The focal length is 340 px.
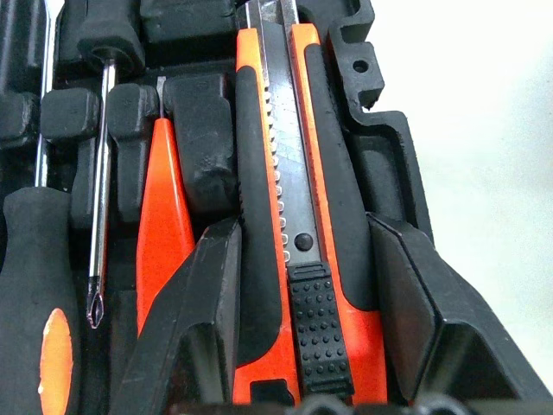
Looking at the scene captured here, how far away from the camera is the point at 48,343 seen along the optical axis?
85 millimetres

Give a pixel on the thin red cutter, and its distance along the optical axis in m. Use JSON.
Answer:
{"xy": [165, 216], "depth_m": 0.093}

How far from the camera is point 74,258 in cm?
10.3

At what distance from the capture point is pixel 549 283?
9.9cm

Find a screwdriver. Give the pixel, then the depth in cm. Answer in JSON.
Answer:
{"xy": [43, 303], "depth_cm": 8.8}

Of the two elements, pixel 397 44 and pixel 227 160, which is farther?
pixel 397 44

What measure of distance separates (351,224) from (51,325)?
0.08m

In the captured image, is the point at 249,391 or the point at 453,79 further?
the point at 453,79

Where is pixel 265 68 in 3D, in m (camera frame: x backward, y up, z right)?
(-0.114, 0.048, -0.004)

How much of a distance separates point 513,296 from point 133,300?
108mm

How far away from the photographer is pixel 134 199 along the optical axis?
9.8cm

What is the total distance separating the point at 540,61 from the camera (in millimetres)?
126

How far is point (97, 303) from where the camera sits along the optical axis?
9.5 centimetres

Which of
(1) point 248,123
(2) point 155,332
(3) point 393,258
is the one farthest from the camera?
(1) point 248,123

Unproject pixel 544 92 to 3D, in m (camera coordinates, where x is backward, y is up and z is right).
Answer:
(-0.121, 0.043, 0.097)

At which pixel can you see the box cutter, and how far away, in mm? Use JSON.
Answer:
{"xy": [297, 260], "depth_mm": 95}

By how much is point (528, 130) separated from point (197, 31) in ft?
0.39

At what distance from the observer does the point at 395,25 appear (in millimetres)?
129

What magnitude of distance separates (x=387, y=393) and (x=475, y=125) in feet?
0.30

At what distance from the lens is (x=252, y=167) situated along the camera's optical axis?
10.0cm
